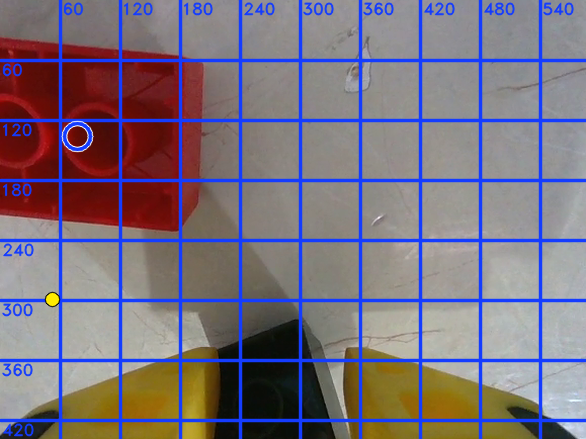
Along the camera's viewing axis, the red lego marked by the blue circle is 2.8 inches out.
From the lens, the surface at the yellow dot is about 4.1 inches away.
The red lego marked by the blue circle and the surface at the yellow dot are 2.2 inches apart.
